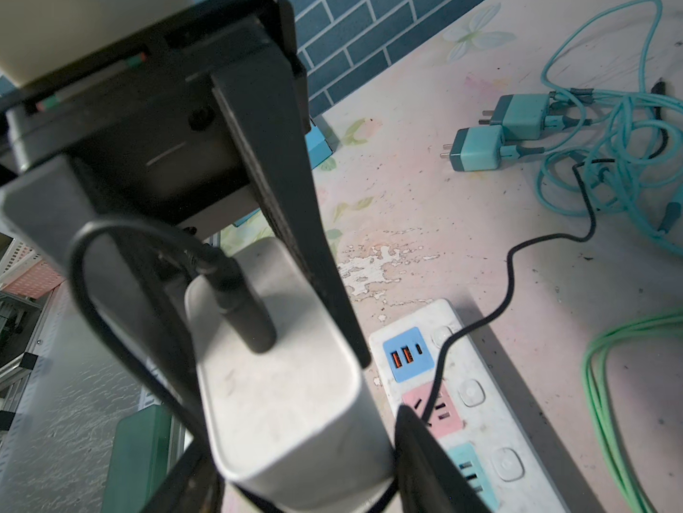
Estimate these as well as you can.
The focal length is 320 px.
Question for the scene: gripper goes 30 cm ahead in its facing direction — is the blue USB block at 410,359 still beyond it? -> no
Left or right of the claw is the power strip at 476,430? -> right
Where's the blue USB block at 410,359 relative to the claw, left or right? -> right
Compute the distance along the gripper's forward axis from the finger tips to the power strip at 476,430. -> about 0.079 m
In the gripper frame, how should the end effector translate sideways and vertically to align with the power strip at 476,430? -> right by 0.118 m; down by 0.119 m
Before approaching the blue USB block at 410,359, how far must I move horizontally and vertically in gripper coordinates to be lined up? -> right by 0.089 m; down by 0.114 m
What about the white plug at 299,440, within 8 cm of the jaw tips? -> yes
